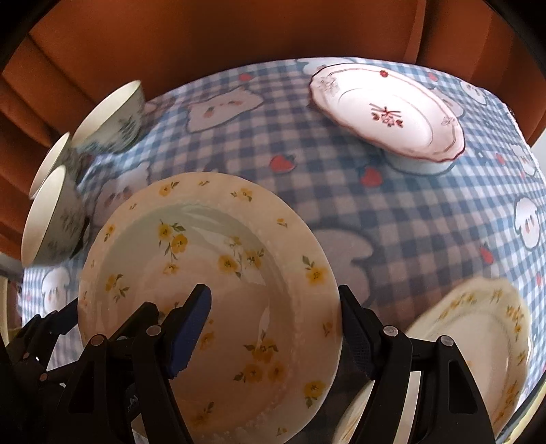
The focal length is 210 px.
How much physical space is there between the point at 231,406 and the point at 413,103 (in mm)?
349

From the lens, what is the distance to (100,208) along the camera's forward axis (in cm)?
19.7

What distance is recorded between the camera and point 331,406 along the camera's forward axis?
0.10m

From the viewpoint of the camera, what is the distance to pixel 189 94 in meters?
0.26

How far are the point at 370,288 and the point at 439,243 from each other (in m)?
0.08

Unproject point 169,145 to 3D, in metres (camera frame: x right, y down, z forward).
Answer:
(-0.121, -0.105, 0.213)

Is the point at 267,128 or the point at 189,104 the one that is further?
the point at 189,104

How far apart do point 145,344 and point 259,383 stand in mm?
75

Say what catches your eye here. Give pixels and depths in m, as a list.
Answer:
- pink-rimmed plate (392, 113): 0.182 m

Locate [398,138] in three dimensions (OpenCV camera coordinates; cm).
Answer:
(12.8, -9.7, 16.8)

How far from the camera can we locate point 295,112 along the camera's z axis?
0.20 metres

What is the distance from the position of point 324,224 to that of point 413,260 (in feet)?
0.25

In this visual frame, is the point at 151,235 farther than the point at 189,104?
No

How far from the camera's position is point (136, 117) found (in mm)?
194

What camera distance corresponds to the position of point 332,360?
87 millimetres

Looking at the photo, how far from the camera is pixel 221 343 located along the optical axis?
12.5 centimetres

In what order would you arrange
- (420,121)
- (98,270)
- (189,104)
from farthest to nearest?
(189,104)
(420,121)
(98,270)

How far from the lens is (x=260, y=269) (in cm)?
13.0
